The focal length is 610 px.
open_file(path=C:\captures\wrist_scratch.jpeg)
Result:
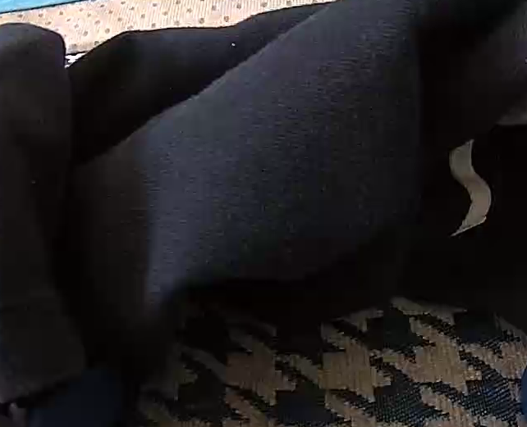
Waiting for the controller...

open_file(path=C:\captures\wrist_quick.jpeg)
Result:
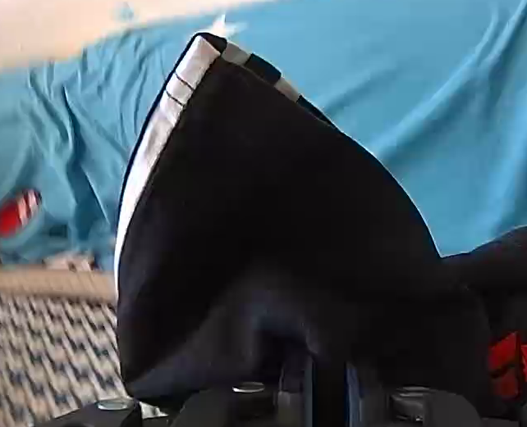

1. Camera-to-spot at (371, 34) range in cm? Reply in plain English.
I'd say 34 centimeters.
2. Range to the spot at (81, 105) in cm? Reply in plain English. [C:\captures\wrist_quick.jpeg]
Looks like 46 centimeters.
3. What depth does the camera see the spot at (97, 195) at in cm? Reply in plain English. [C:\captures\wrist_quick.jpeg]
46 centimeters, roughly.
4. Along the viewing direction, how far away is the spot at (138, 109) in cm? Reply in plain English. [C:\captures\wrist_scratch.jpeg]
13 centimeters or so.
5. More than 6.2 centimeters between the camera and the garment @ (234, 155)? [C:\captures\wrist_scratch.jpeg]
yes
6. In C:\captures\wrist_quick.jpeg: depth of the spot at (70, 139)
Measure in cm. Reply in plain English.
I'd estimate 47 centimeters.
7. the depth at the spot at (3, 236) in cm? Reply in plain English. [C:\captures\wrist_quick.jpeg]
Approximately 55 centimeters.
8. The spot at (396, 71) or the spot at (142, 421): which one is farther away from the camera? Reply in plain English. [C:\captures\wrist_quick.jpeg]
Looks like the spot at (396, 71).
